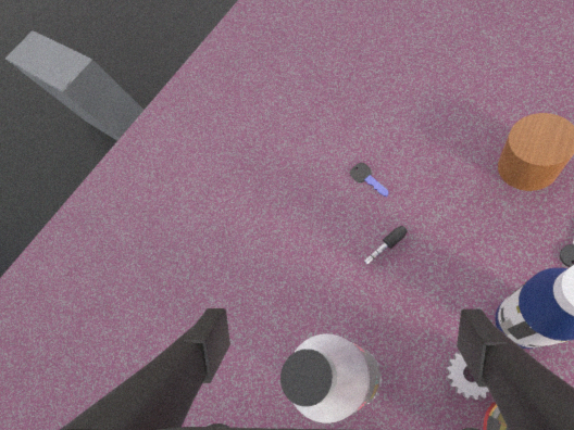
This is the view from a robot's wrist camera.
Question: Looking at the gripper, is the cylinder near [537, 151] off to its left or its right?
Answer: right

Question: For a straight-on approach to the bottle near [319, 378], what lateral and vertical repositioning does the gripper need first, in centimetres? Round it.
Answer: left: 1 cm, then down: 7 cm

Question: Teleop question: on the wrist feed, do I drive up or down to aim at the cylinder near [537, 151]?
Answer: up

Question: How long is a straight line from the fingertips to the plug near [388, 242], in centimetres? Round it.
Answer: 26 cm

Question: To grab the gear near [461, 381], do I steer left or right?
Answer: right

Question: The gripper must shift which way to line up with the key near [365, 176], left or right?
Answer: right

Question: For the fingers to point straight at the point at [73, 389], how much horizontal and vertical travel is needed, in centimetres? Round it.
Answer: left: 30 cm, then down: 23 cm

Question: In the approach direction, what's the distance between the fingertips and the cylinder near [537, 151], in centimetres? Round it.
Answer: 25 cm

